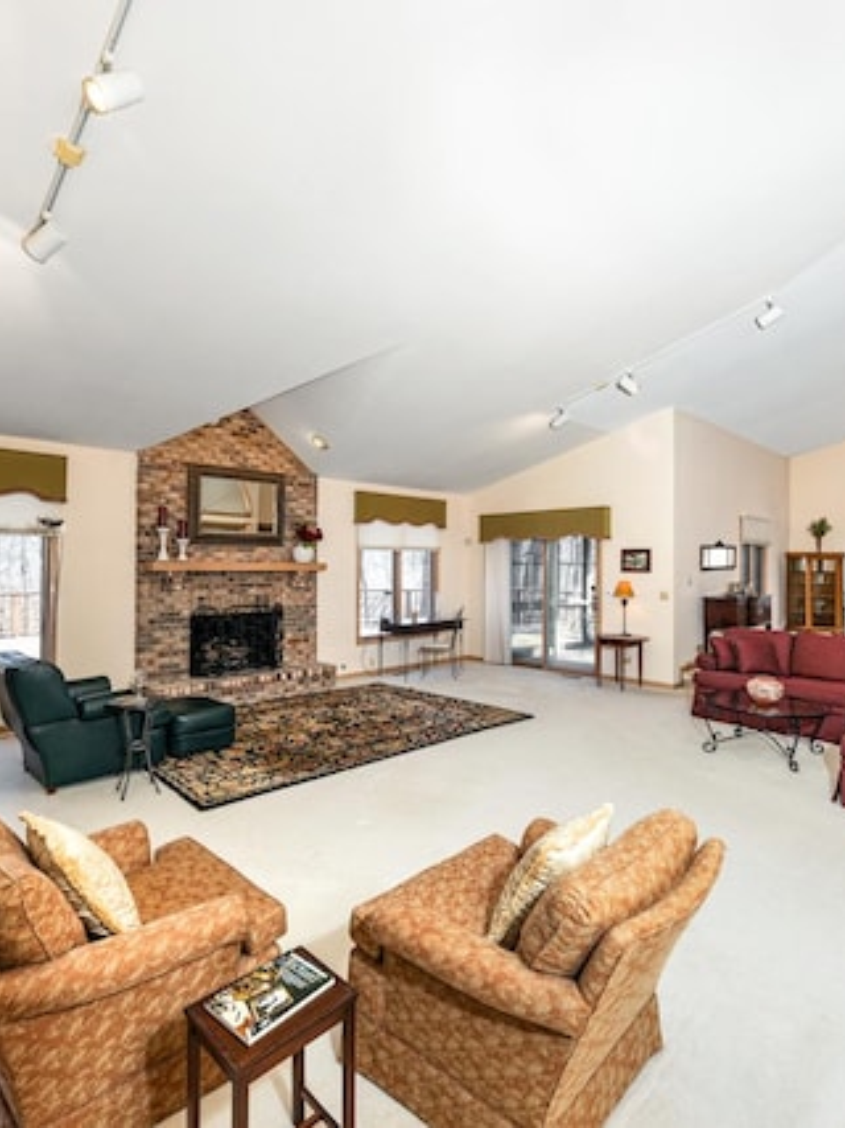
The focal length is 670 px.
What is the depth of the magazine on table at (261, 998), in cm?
150.5
